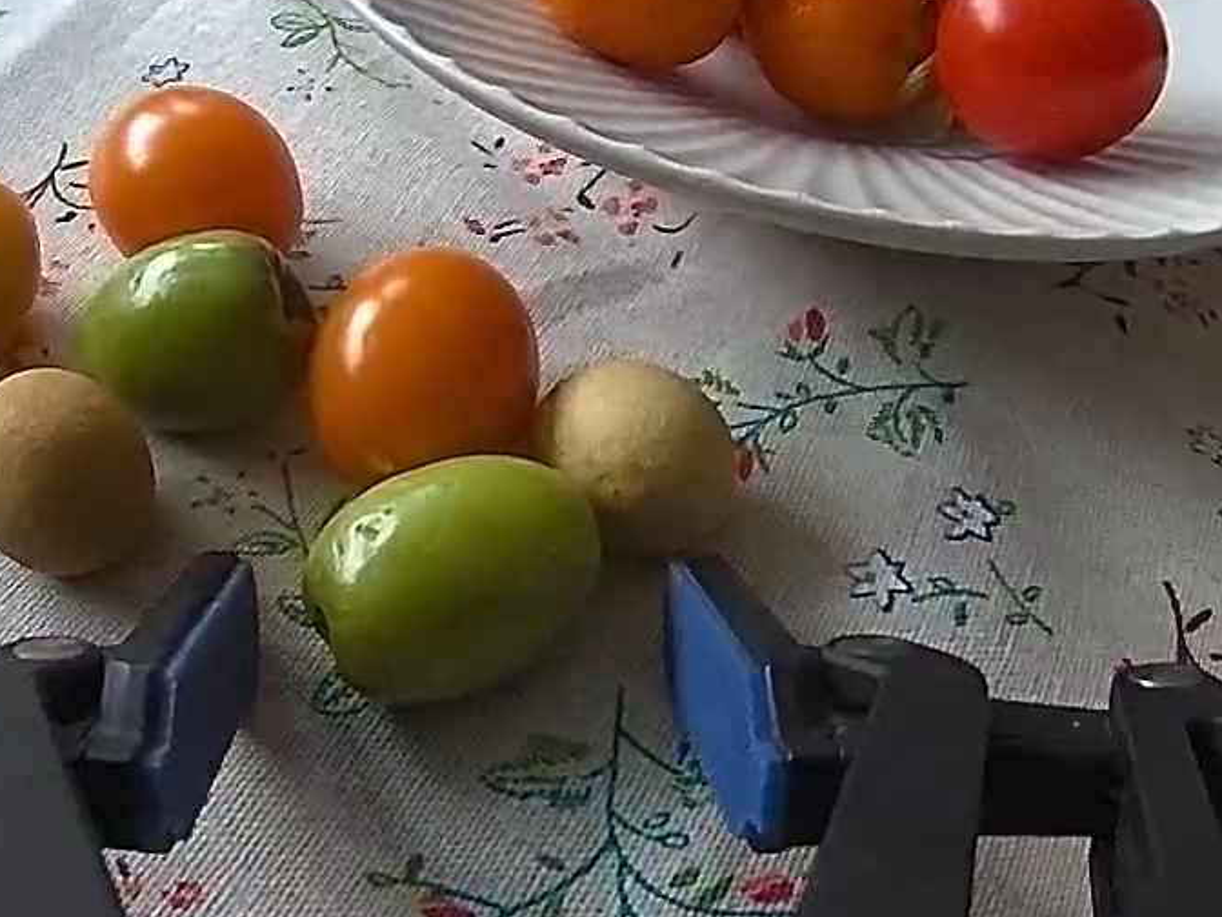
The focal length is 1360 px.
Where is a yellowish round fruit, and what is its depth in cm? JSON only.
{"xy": [50, 459], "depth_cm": 15.6}
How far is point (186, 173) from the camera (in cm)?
19.5
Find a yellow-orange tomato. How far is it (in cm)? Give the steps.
Location: (424, 361)
Edge pixels: (309, 386), (533, 335)
Span in the image = sqrt((533 - 309)^2 + (386 - 335)^2) = 230 px
Actual span: about 2.9 cm
Distance = focal length * actual span / span in the image = 1360 * 2.9 / 230 = 17.1 cm
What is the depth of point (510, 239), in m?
0.22
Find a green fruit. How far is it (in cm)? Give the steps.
Location: (453, 574)
Edge pixels: (326, 633), (593, 514)
Span in the image = sqrt((593 - 326)^2 + (633 - 514)^2) = 292 px
Actual span: about 3.3 cm
Distance = focal length * actual span / span in the image = 1360 * 3.3 / 292 = 15.4 cm
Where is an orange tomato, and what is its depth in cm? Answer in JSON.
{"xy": [180, 164], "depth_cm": 19.6}
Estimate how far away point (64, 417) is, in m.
0.16
